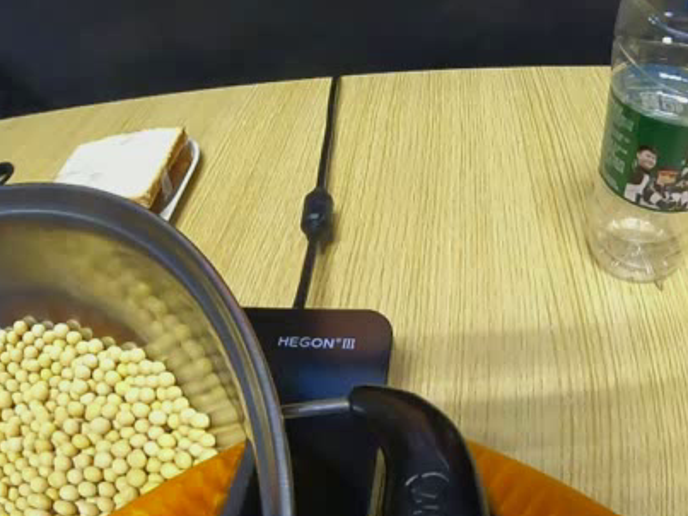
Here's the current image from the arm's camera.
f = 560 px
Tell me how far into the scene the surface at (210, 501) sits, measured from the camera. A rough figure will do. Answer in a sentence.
The distance from the camera to the surface at (210, 501) is 4 inches.
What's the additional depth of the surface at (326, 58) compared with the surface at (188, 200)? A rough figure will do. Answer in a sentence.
Along the optical axis, the surface at (326, 58) is offset behind the surface at (188, 200) by 6 inches.
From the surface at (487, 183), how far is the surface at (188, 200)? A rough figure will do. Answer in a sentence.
The distance of the surface at (487, 183) from the surface at (188, 200) is about 9 inches.
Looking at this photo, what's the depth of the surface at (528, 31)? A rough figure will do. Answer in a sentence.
The estimated depth of the surface at (528, 31) from the camera is 20 inches.
